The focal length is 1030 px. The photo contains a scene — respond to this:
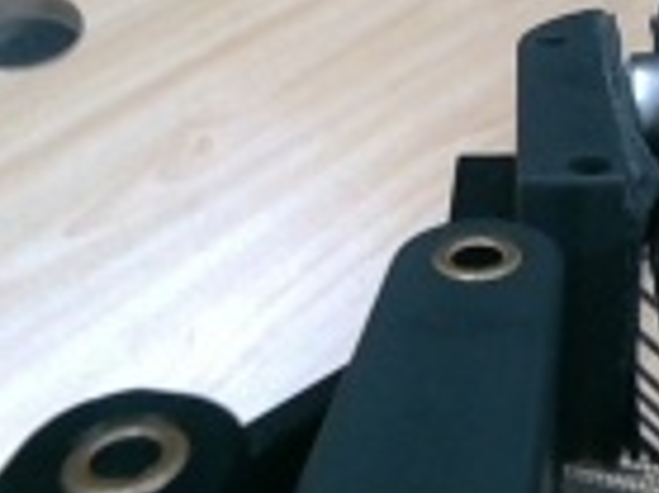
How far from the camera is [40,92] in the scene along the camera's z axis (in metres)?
0.44

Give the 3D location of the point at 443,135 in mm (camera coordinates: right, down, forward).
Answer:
(48, -47, 433)

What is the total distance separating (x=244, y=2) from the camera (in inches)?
18.66

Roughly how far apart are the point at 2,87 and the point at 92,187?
63 mm

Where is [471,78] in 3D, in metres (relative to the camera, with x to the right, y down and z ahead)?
(0.063, -0.075, 0.454)

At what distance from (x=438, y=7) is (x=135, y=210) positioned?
172mm

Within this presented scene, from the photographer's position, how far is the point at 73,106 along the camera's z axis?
1.422 ft

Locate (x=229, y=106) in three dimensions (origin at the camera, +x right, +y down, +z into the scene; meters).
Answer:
(-0.039, -0.058, 0.437)

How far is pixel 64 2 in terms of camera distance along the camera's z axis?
468mm

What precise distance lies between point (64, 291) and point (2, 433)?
53mm

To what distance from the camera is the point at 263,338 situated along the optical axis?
376mm

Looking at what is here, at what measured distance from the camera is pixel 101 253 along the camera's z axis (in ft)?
1.29

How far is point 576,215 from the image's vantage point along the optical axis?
0.271 feet

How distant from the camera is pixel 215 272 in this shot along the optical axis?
39.0 cm

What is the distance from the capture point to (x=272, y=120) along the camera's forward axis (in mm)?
433
